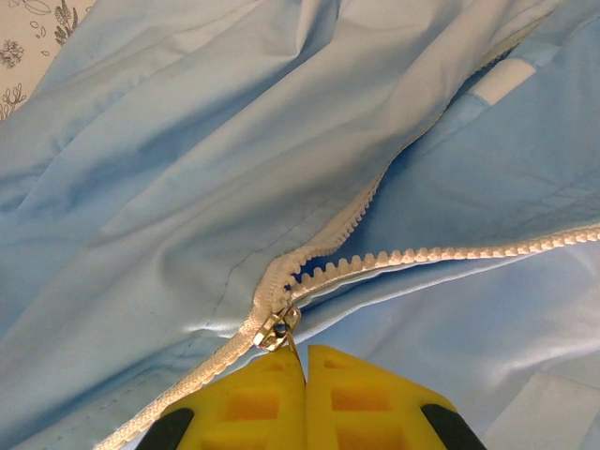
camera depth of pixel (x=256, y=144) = 15 cm
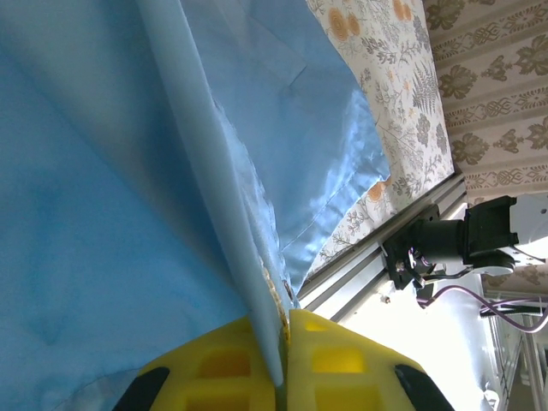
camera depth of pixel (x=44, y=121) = 16 cm
